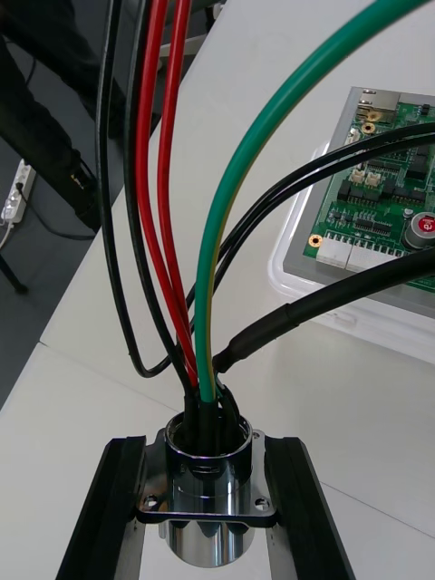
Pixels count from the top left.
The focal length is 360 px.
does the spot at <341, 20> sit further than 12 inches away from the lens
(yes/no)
yes
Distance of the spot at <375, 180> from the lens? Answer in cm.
approximately 22.4 centimeters
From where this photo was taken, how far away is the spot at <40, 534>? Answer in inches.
approximately 13.7 inches
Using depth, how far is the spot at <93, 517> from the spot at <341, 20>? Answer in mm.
approximately 626 millimeters
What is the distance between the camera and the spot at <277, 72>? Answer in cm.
approximately 48.4 centimeters
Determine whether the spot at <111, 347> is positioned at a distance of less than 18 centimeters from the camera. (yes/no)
no
